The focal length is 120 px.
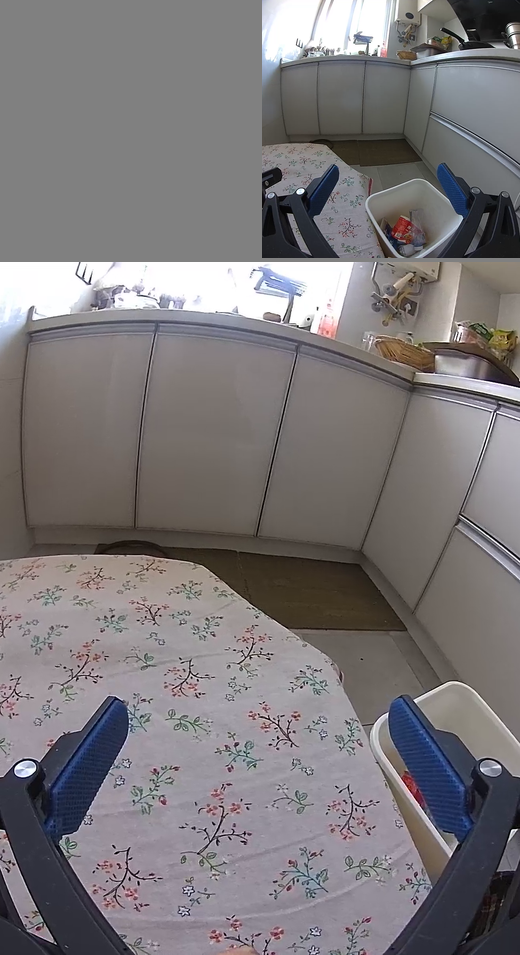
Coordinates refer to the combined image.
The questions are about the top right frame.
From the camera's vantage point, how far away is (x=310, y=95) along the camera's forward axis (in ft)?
2.74

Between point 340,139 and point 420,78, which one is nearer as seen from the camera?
point 420,78

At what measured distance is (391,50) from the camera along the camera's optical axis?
53.33 inches

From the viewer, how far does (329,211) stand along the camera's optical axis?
0.23 m

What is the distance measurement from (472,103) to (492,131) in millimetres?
151

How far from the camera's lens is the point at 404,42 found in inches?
52.48

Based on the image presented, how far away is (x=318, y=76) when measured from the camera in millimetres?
801

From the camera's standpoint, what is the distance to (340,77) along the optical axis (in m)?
0.86

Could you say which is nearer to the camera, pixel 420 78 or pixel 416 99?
pixel 420 78

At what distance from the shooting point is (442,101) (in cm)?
63.3

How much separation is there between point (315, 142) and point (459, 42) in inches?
72.15

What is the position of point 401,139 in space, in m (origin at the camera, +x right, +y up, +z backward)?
(0.104, -0.110, -1.244)

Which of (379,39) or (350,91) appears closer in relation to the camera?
(350,91)

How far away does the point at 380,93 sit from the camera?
3.295 ft

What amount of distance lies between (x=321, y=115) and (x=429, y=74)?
91.4 cm

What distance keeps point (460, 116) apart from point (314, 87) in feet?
3.43

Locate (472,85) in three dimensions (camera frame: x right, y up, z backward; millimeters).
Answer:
(354, 190, -421)
